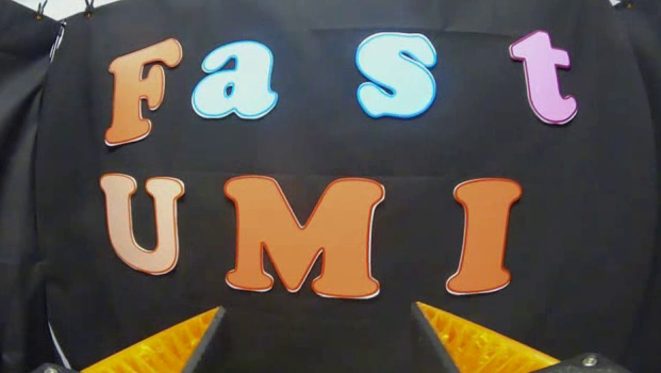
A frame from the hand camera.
Compute the depth of the point at (427, 11) in camera coordinates.
roughly 81.1 centimeters
Say the depth of the point at (513, 193).
roughly 76.1 centimeters
Give me the depth of the point at (409, 240).
roughly 78.6 centimeters
the depth at the point at (83, 96)?
roughly 94.9 centimeters
Which of the point at (34, 284) or the point at (518, 305) is the shorter distance from the camera?
the point at (518, 305)
What depth does the camera see the point at (461, 155) at?
roughly 78.3 centimeters
need distance the point at (83, 96) to the point at (427, 11)
roughly 114.6 centimeters
